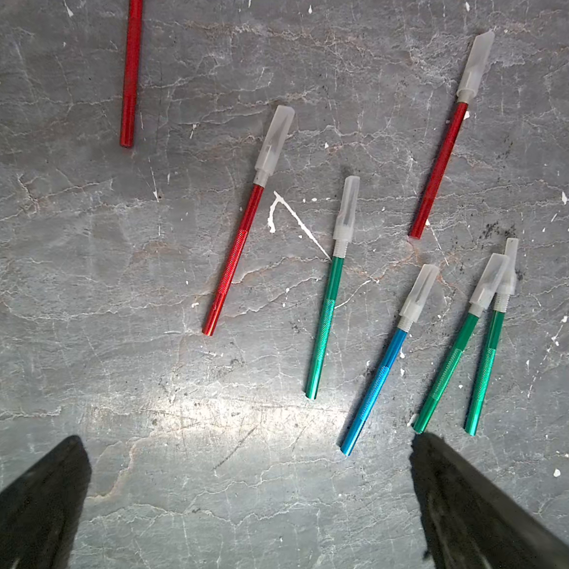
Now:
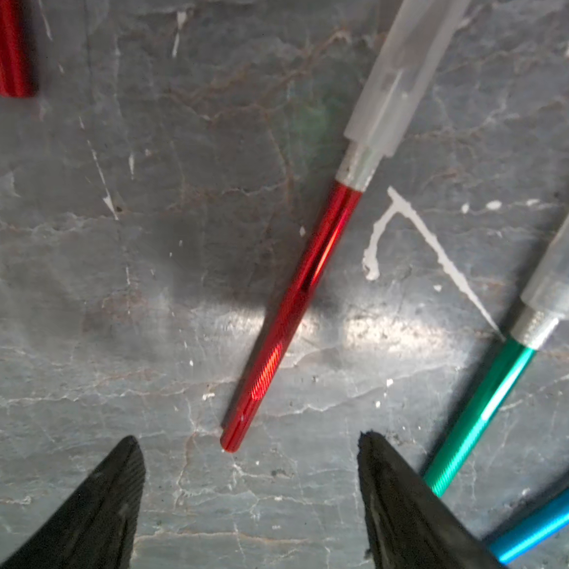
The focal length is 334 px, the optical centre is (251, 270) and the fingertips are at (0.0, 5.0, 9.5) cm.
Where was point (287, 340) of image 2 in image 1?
[237, 260]
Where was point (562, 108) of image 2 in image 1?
[328, 164]
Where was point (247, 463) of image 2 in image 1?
[216, 356]
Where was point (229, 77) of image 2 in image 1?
[211, 147]
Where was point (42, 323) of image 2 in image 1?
[107, 259]
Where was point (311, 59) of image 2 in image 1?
[241, 143]
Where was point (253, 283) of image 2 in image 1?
[220, 234]
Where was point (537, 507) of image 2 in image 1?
[376, 373]
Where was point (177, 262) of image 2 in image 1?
[184, 223]
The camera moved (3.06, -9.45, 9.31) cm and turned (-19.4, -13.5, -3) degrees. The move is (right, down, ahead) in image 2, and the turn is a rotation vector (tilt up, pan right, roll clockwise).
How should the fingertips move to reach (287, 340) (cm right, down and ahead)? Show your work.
Match in image 1: (237, 260)
Lens distortion: small
Corrected for the turn = (237, 260) rotated by (19.4, 13.5, 3) degrees = (323, 141)
Parallax in y = 141 - 340 = -199 px
Pixels from centre = 141 - 270 = -129 px
Depth = (focal length * move down - pixels from centre * move ahead) / parallax = (334 * (-9.45) - (-129) * 9.31) / (-199) = (-3156.3 - (-1200.99)) / (-199) = -1955.31 / (-199) = 9.8 cm
Right of the camera: about 1.1 cm
Down from the camera: about 1.9 cm
Offset = (right, down, depth) - fingertips = (1.1, 1.9, 9.8) - (0.0, 5.0, 9.5) = (1.1, -3.1, 0.3) cm
Between the fingers? no
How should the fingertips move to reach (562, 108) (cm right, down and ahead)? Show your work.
Match in image 1: (328, 164)
Lens distortion: small
Corrected for the turn = (328, 164) rotated by (19.4, 13.5, 3) degrees = (456, 6)
Parallax in x = 456 - 562 = -106 px
Pixels from centre = 456 - 251 = 205 px
Depth = (focal length * move right - pixels from centre * move ahead) / parallax = (334 * 3.06 - 205 * 9.31) / (-106) = (1022.04 - 1908.55) / (-106) = -886.51 / (-106) = 8.4 cm
Right of the camera: about 7.9 cm
Down from the camera: about -3.8 cm
Offset = (right, down, depth) - fingertips = (7.9, -3.8, 8.4) - (0.0, 5.0, 9.5) = (7.9, -8.8, -1.1) cm
Between the fingers? no
